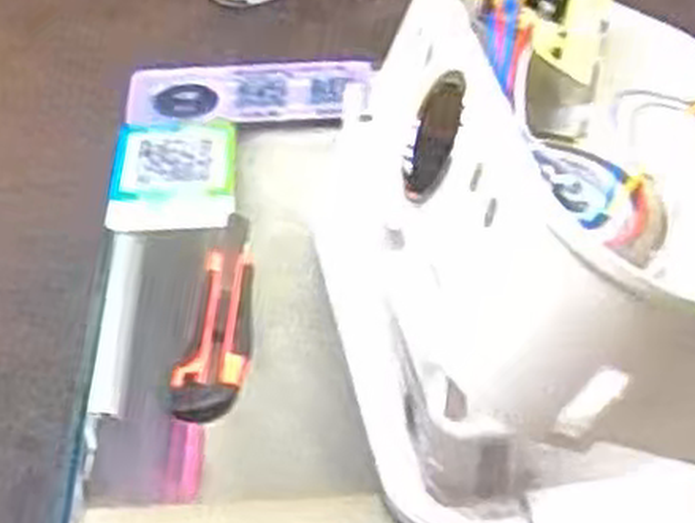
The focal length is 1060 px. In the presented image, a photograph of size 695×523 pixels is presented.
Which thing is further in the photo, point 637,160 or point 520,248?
point 637,160

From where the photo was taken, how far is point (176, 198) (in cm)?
76.1

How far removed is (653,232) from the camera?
0.586m

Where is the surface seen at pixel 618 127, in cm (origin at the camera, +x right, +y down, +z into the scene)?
(16.8, -8.3, 67.9)

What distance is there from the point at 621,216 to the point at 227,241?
26.4cm

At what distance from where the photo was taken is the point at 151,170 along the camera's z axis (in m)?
0.795

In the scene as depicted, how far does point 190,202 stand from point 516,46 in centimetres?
26.3

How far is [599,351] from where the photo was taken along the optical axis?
1.472 ft

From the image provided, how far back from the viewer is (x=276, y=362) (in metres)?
0.839

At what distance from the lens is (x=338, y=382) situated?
0.802 metres

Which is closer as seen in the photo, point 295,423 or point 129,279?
point 129,279

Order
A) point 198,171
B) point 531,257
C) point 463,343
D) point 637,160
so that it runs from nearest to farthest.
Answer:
point 531,257, point 463,343, point 637,160, point 198,171

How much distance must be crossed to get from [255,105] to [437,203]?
0.373 metres

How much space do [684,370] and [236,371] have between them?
0.857ft

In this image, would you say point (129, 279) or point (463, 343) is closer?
point (463, 343)

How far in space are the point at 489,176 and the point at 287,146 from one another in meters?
0.367

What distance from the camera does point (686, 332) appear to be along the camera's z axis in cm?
43.8

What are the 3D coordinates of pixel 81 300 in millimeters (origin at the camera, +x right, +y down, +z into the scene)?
(-512, 75, 2025)

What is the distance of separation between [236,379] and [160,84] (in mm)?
365

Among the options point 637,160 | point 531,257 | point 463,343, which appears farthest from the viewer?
point 637,160

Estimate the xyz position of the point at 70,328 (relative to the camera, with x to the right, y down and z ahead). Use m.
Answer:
(-0.525, 0.127, 1.989)

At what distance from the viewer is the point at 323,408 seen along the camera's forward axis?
0.824 metres

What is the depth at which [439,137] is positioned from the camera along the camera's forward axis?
54.3cm
